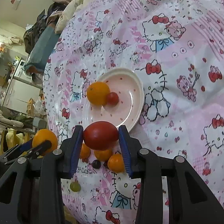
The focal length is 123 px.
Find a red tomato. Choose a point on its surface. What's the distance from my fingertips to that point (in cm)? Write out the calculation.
Where the fingertips would meet: at (101, 131), depth ≈ 12.9 cm
Red tomato: at (100, 137), depth ≈ 10.8 cm
Ahead = object depth - fingertip depth = 10.8 - 12.9 = -2.1 cm
Right of the fingertips ≈ -0.1 cm
Down from the fingertips ≈ 0.0 cm
Distance = √(ahead² + right² + down²) = √((-2.1)² + (-0.1)² + 0.0²) = 2.1 cm
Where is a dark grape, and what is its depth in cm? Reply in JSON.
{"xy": [95, 164], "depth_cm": 27.4}
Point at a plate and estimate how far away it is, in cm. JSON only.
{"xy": [133, 92], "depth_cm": 27.6}
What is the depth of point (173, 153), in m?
0.161
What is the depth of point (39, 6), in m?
1.064
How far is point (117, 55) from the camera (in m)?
0.351
